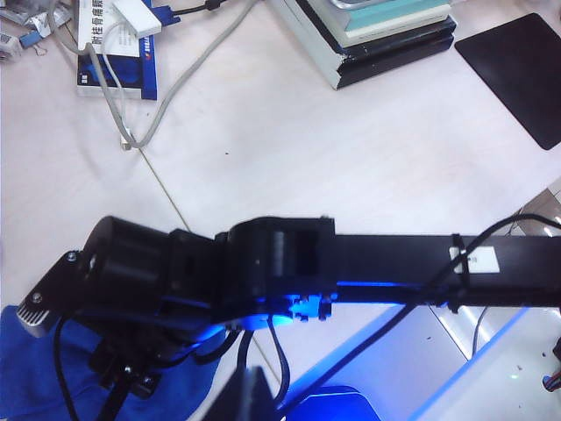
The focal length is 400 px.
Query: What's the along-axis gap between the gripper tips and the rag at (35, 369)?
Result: About 18.9 cm, forward only.
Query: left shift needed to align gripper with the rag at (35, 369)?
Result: Yes.
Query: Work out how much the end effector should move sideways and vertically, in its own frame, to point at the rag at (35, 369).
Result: It's 23.0 cm left and 23.2 cm down.
